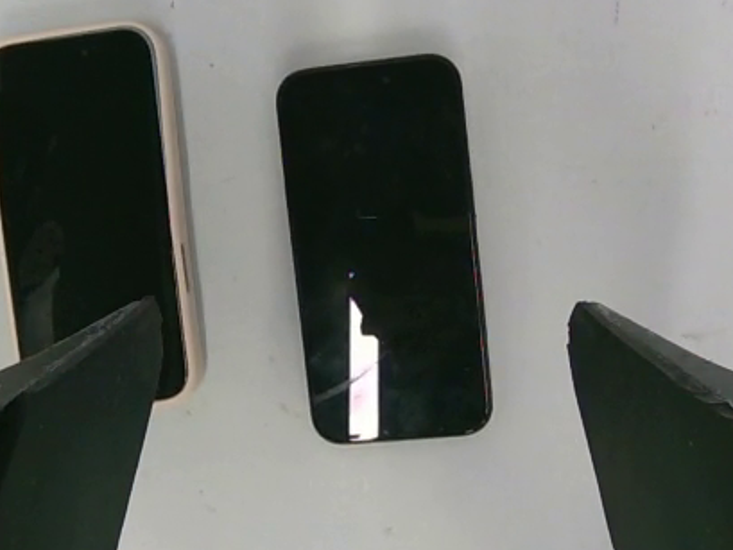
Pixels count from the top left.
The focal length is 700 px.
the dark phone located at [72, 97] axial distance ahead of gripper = 0.135 m
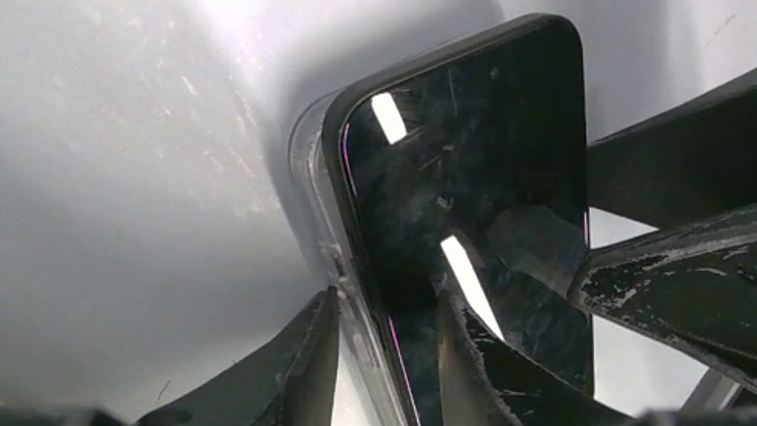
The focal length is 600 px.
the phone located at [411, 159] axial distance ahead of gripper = 0.015 m
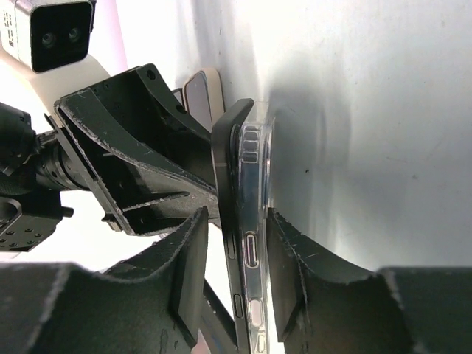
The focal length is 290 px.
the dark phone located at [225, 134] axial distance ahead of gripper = 0.013 m
